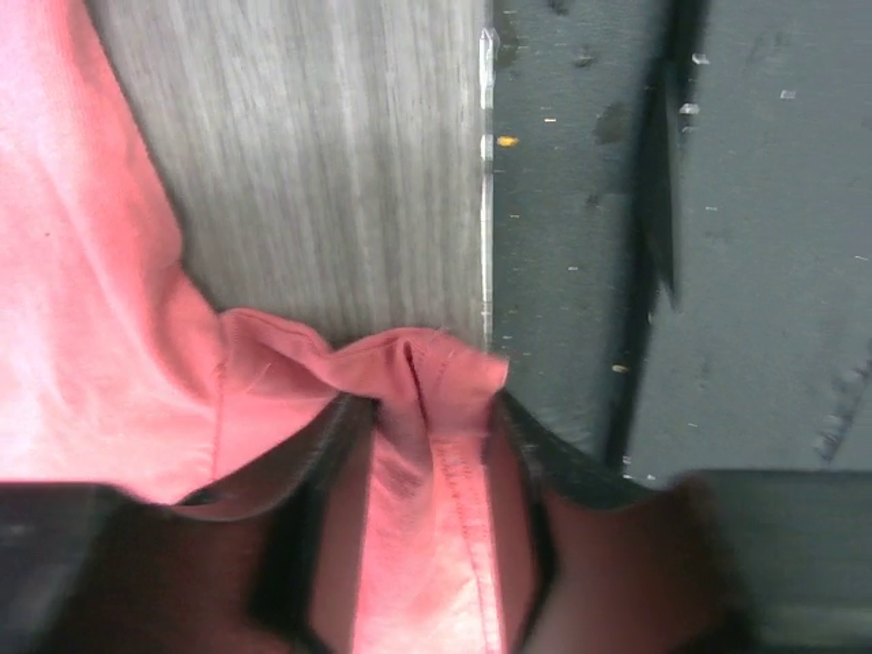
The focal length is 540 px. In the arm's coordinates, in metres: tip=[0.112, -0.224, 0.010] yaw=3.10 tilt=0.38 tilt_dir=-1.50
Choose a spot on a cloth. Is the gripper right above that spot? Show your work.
Cloth: pixel (143, 391)
Going straight down, the gripper lands at: (425, 395)
Offset right in the picture ≈ -0.075 m
Offset up in the picture ≈ 0.005 m
Picture right, in the arm's axes = (cos(yaw), sin(yaw)) = (cos(3.10), sin(3.10)) = (-0.999, 0.042)
Picture up, in the arm's axes = (-sin(yaw), cos(yaw)) = (-0.042, -0.999)
Move = offset right × picture right + offset up × picture up = -0.075 × (-0.999, 0.042) + 0.005 × (-0.042, -0.999) = (0.075, -0.008) m
Goal = tip + move = (0.112, -0.224) + (0.075, -0.008) = (0.187, -0.232) m
Distance to move = √(0.075² + (-0.008)²) = 0.075 m
Lined up (within 0.02 m)? 0.075 ≥ 0.02, so no
